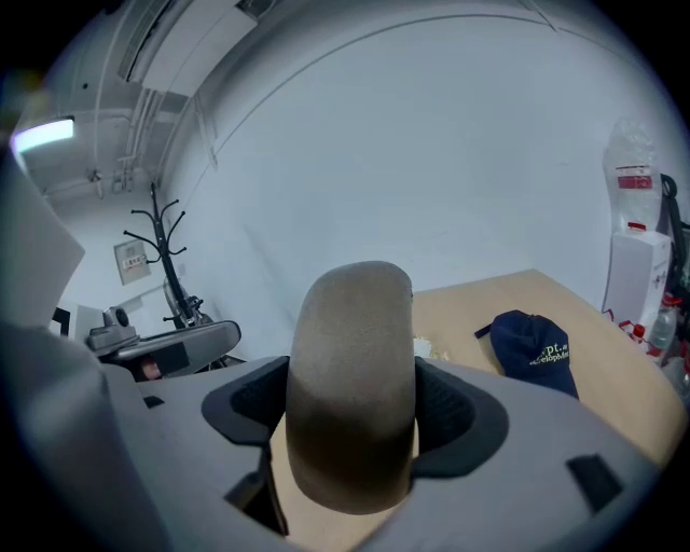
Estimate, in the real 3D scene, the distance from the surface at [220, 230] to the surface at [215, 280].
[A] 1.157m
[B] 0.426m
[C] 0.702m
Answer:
[C]
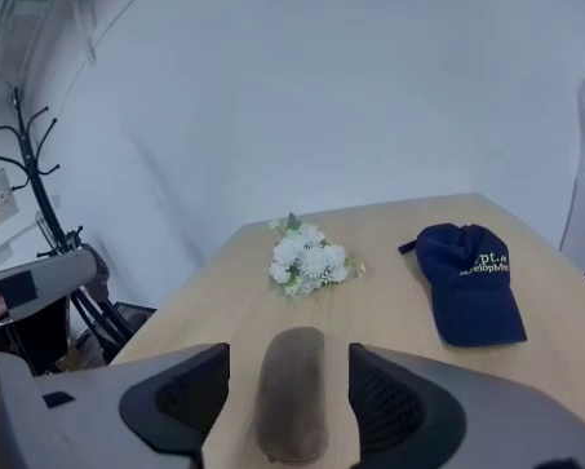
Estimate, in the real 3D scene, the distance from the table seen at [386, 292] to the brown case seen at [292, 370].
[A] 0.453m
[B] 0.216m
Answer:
[B]
